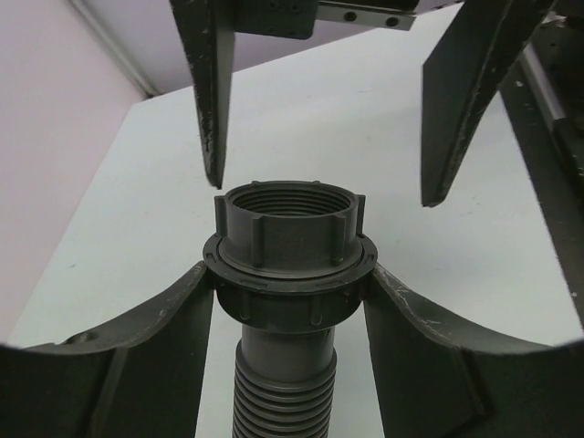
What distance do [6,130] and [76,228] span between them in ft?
0.595

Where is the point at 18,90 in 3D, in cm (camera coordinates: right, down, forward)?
(-45.1, -21.4, 57.5)

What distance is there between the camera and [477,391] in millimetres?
58

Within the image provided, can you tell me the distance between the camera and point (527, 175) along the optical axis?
367 millimetres

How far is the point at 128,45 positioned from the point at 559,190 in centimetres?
82.8

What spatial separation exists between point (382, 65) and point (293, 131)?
179 mm

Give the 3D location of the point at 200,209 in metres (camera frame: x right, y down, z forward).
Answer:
(-0.139, -0.018, 0.523)

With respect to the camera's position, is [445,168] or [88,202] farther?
[88,202]

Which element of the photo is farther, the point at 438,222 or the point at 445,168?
the point at 438,222

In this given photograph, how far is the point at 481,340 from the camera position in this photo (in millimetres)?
73

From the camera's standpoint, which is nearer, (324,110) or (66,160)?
(324,110)

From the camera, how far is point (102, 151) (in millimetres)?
719

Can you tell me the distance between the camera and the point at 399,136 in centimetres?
46.2

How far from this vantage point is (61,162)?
2.074 feet

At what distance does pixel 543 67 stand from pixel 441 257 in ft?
0.926

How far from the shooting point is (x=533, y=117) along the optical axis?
40.4 cm

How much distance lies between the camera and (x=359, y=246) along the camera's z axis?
14.2cm

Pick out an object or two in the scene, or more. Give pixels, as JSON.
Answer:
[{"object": "ribbed ring nut", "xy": [288, 219]}]
